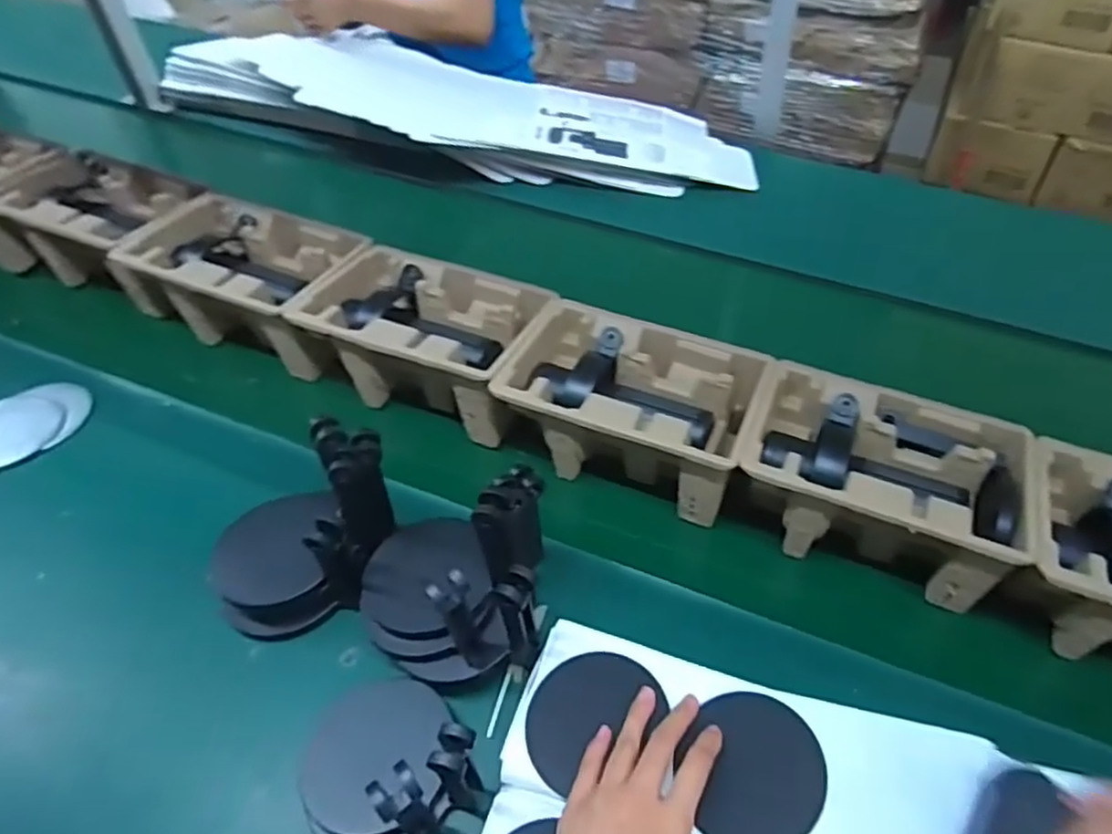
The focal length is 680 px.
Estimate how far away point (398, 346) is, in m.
0.649
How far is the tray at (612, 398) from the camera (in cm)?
64.2
